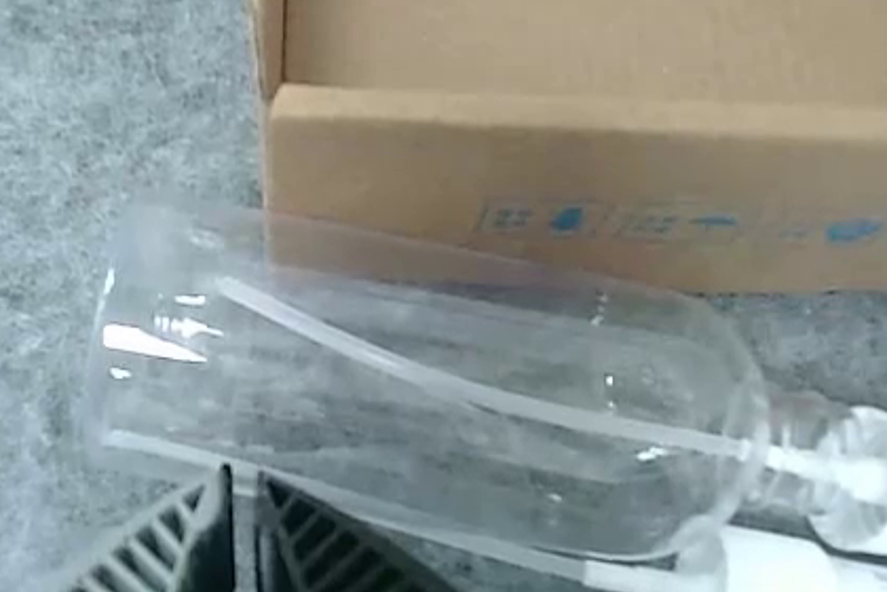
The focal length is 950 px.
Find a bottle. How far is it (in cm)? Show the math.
Location: (448, 392)
Edges: (530, 547), (583, 273)
Span in pixels = sqrt((583 - 530)^2 + (547 - 273)^2) = 279 px
Real span: about 4.5 cm
Depth = focal length * real span / span in pixels = 950 * 4.5 / 279 = 15.3 cm
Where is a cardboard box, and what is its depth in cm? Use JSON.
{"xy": [683, 70], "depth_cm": 18.8}
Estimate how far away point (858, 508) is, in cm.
15.1
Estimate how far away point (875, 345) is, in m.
0.17
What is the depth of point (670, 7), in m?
0.19
